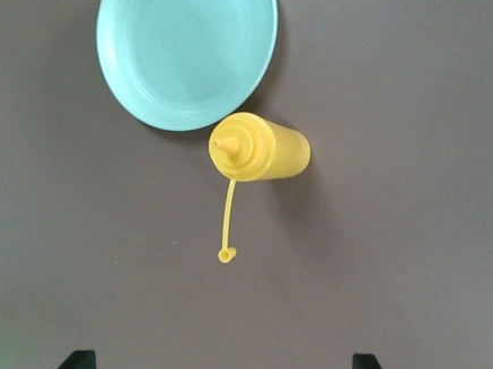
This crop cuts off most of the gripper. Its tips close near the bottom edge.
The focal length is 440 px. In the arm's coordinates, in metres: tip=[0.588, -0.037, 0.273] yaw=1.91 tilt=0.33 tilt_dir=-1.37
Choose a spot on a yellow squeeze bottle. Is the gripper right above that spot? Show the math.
Yellow squeeze bottle: pixel (252, 148)
Spot straight below the gripper: (333, 244)
Gap right in the image ≈ -0.032 m
Gap up in the image ≈ 0.087 m
Image right, in the arm's axes = (cos(yaw), sin(yaw)) = (cos(1.91), sin(1.91)) = (-0.333, 0.943)
Image up, in the arm's axes = (-sin(yaw), cos(yaw)) = (-0.943, -0.333)
Move = gap right × image right + gap up × image up = -0.032 × (-0.333, 0.943) + 0.087 × (-0.943, -0.333) = (-0.071, -0.059) m
New position = tip + move = (0.588, -0.037) + (-0.071, -0.059) = (0.517, -0.096) m
Distance to move = √((-0.071)² + (-0.059)²) = 0.092 m
Lined up (within 0.02 m)? 0.092 ≥ 0.02, so no
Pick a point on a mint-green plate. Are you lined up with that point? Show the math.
Mint-green plate: pixel (187, 26)
Spot straight below the gripper: (333, 244)
Gap right in the image ≈ -0.148 m
Gap up in the image ≈ 0.222 m
Image right, in the arm's axes = (cos(yaw), sin(yaw)) = (cos(1.91), sin(1.91)) = (-0.333, 0.943)
Image up, in the arm's axes = (-sin(yaw), cos(yaw)) = (-0.943, -0.333)
Move = gap right × image right + gap up × image up = -0.148 × (-0.333, 0.943) + 0.222 × (-0.943, -0.333) = (-0.160, -0.213) m
New position = tip + move = (0.588, -0.037) + (-0.160, -0.213) = (0.428, -0.250) m
Distance to move = √((-0.160)² + (-0.213)²) = 0.266 m
Lined up (within 0.02 m)? 0.266 ≥ 0.02, so no
